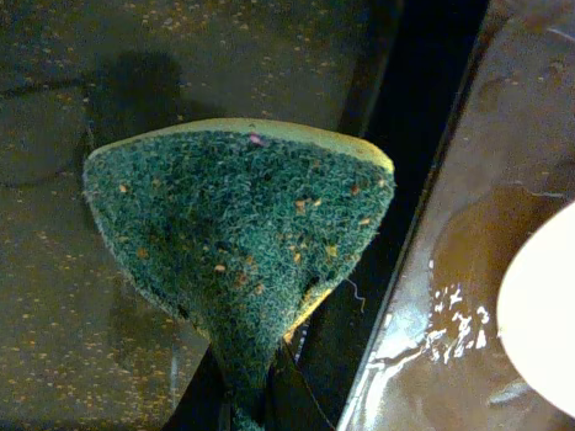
How far into the scene is the spot at pixel column 494, row 280, counting from the camera? (Unit: m) No need to be exact.
0.24 meters.
How far off is the spot at pixel column 280, row 229 from the spot at pixel column 124, row 78? (Unit: m) No need to be exact.
0.10 meters.
Need depth of the spot at pixel column 280, row 229 from the camera. (Unit: m) No need to be exact.
0.08 meters.
How far is the spot at pixel column 186, row 402 from the spot at pixel column 494, row 280? (Unit: m) No need to be exact.
0.22 meters.
The spot at pixel column 335, row 239 is how far from the camera? (Unit: m) No need to be exact.
0.08 meters.
What depth would a depth sensor at the camera report for the spot at pixel column 186, row 402? (Unit: m) No need to be exact.
0.06 meters.
Depth of the spot at pixel column 124, row 78 from the viewer? (Unit: m) No need to be exact.
0.14 meters.
Please report the distance between the lens and the spot at pixel column 286, row 232. (Unit: m) No need to be exact.
0.08 meters.
